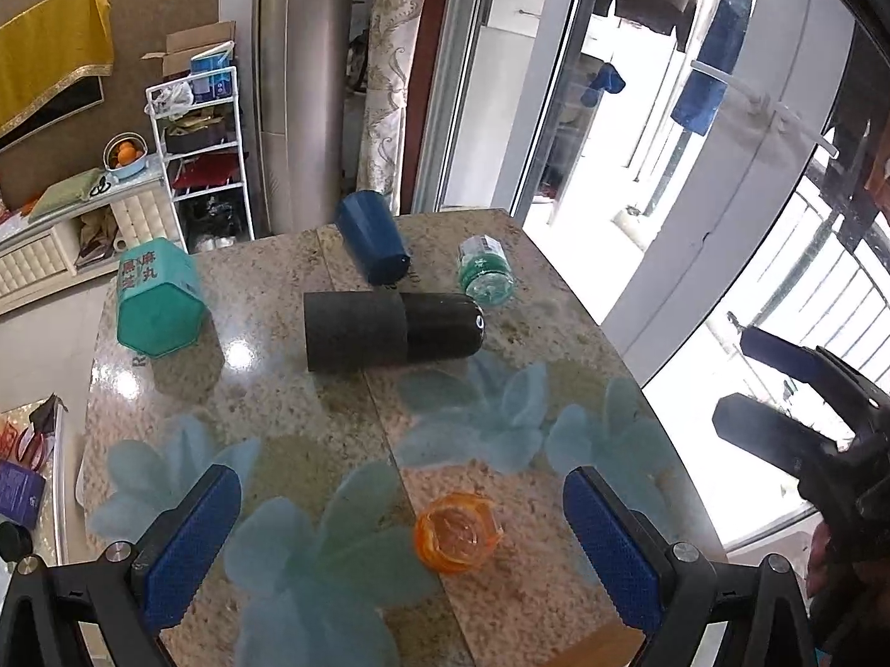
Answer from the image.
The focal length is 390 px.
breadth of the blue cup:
6.5 centimeters
